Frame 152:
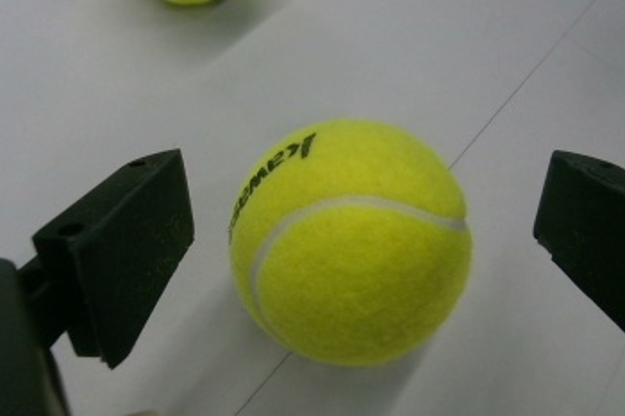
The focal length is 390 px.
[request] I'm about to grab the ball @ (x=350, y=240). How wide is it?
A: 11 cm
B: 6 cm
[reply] B
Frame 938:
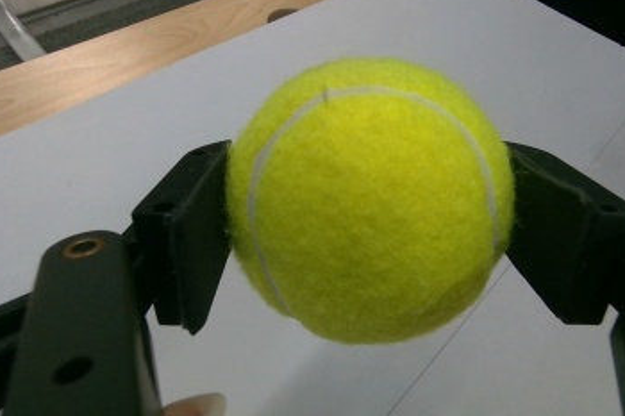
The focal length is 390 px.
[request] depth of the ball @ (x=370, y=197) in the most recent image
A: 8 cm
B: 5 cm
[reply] A
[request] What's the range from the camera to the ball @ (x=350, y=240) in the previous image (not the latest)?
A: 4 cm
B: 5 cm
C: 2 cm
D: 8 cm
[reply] D
